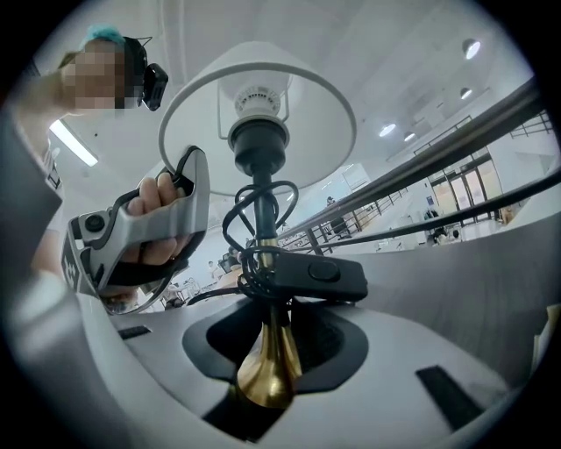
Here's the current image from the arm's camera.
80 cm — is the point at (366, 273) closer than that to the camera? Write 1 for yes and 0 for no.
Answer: 1
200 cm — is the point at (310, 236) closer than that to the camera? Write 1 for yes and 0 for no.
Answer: 1
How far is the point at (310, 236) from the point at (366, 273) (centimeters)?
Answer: 73.5
